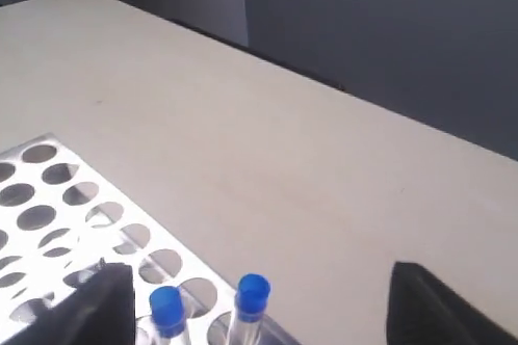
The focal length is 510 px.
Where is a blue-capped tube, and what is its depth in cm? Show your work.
Position in the image: (253, 291)
Opposite edges: (232, 313), (261, 320)
Size in pixels = √((261 − 232)² + (320 − 313)²) = 30 px
Physical size ≈ 1.1 cm
Distance from the camera = focal length × physical size / size in pixels = 510 × 1.1 / 30 = 18.7 cm
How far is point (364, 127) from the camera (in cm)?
50.6
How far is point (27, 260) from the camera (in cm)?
25.3
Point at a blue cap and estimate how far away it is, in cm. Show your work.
Position in the image: (167, 313)
Opposite edges: (161, 287), (173, 336)
Size in pixels = √((173 − 161)² + (336 − 287)²) = 50 px
Physical size ≈ 1.9 cm
Distance from the camera = focal length × physical size / size in pixels = 510 × 1.9 / 50 = 19.4 cm
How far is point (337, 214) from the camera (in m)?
0.401
